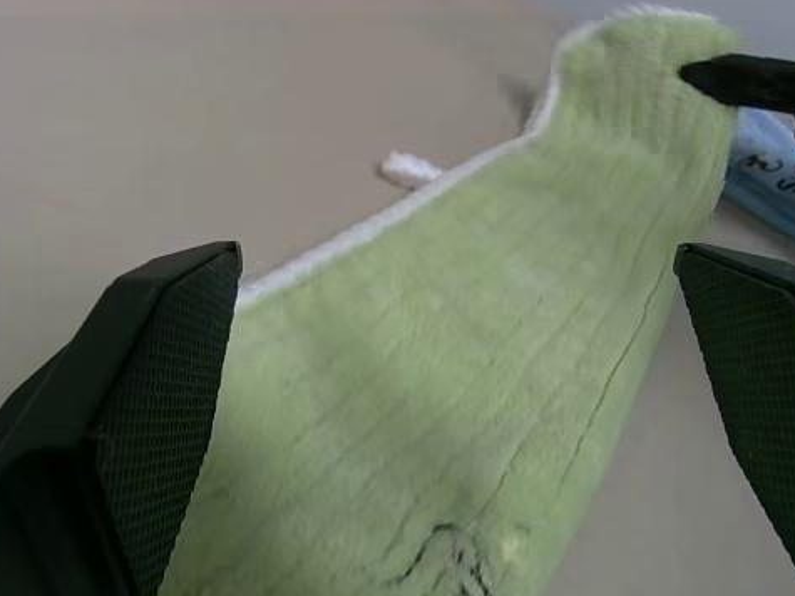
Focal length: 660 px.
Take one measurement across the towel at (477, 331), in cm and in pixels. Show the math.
Real size ~ 13.6 cm
Endpoints: (299, 259), (634, 396)
Size in the image = sqrt((634 - 299)**2 + (396 - 259)**2) = 362 px
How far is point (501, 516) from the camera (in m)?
0.178
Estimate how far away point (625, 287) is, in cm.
29.6
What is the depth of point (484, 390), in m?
0.214
